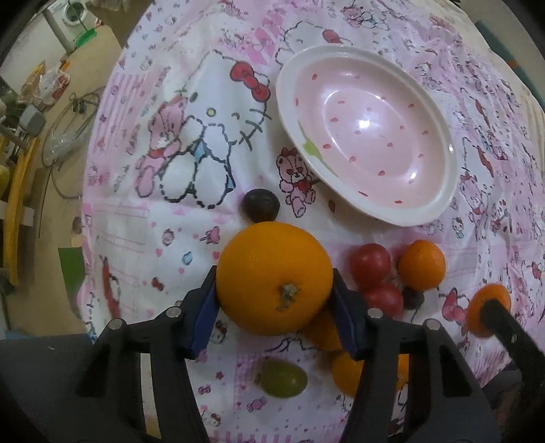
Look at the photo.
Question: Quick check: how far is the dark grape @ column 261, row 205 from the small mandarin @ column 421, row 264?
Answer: 12.6 centimetres

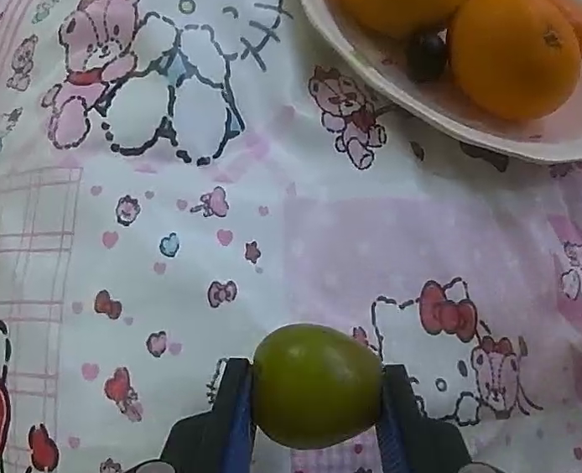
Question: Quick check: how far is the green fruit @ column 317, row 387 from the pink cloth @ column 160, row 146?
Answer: 10.8 centimetres

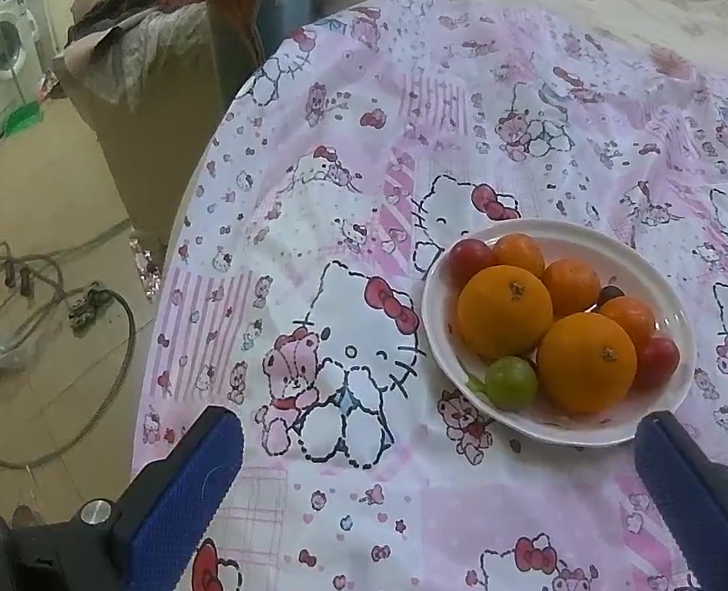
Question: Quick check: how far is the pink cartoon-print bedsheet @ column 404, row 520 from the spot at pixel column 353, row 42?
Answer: 48.9 centimetres

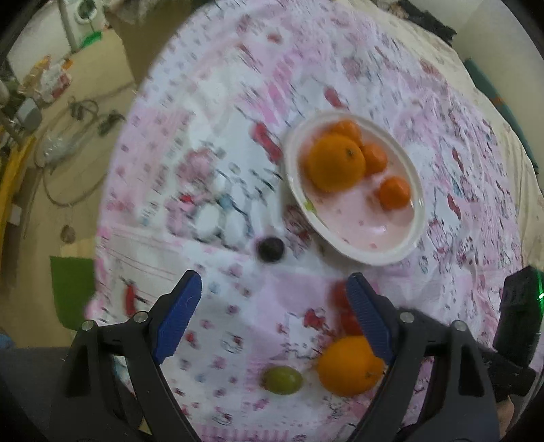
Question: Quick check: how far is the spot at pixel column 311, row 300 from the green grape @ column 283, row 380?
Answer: 7.9 centimetres

